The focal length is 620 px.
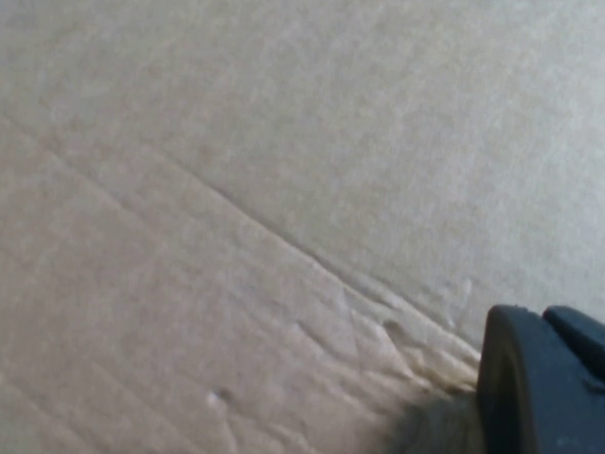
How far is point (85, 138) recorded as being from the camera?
0.497 feet

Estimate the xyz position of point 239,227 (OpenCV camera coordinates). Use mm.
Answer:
(-14, 0, 139)

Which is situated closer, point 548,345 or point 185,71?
point 548,345

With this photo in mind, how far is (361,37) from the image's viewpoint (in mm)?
170

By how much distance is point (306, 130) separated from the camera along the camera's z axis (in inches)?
5.98

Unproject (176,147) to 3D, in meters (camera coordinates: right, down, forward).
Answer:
(-0.030, -0.019, 0.151)

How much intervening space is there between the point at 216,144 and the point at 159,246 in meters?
0.029

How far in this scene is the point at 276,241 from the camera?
13.9 centimetres

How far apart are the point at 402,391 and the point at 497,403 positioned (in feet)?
0.075

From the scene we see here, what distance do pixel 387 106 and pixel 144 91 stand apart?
0.062m

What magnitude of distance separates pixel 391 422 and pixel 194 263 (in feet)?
0.173

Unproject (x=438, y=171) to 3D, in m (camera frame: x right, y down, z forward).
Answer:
(0.033, -0.013, 0.150)

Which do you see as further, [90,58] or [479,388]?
[90,58]

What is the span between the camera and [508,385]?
99mm

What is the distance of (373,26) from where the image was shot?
0.568 ft

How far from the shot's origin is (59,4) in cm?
17.3

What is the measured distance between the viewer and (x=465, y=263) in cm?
13.8

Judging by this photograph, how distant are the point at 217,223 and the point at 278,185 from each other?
0.66 inches

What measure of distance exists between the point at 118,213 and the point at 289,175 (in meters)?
0.040

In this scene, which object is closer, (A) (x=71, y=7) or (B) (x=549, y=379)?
(B) (x=549, y=379)

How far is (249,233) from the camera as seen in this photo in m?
0.139
